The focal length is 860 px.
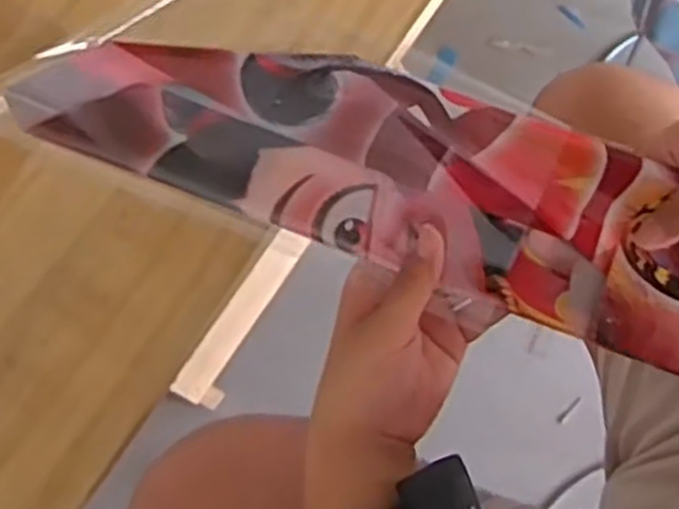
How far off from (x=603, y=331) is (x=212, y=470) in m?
0.246

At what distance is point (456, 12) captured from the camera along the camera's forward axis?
123.5 centimetres

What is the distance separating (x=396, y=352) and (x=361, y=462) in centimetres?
6.2

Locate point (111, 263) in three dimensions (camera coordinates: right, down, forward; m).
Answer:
(-0.154, 0.005, 0.640)

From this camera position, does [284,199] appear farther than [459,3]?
No

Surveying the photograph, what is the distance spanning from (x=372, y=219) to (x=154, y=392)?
9.37 inches

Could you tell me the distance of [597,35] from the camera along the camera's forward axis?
1.185m

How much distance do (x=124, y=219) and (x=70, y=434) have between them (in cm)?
14.9

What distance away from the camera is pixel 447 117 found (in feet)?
1.493

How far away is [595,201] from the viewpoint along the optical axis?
1.554 feet

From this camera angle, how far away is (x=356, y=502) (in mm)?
479

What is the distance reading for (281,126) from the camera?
1.553 ft

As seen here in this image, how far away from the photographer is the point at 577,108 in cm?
60.8

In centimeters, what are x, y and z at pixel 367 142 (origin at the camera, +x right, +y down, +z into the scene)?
(1.6, -6.2, 47.7)

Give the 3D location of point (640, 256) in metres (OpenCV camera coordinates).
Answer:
(0.172, 0.001, 0.475)

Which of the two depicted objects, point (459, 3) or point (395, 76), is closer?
point (395, 76)

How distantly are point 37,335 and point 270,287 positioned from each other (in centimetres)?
51.4

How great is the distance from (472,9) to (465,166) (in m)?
0.835

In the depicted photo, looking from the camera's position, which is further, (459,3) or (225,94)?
(459,3)

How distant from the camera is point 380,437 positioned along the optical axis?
0.481 metres

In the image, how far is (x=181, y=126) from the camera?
501 millimetres
